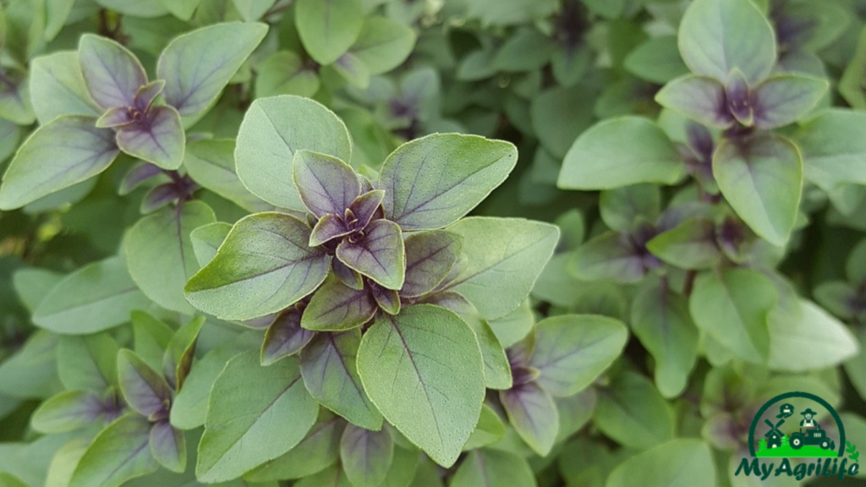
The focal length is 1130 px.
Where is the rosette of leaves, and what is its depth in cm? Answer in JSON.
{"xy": [365, 282], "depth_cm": 28.8}
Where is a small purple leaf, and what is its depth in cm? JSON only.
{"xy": [338, 377], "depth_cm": 29.3}
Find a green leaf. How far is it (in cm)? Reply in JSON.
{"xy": [425, 377], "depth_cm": 27.2}
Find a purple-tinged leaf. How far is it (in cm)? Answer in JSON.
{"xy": [442, 178], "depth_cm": 27.8}
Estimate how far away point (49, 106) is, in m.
0.35
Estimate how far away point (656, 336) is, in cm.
40.6
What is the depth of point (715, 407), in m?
0.42
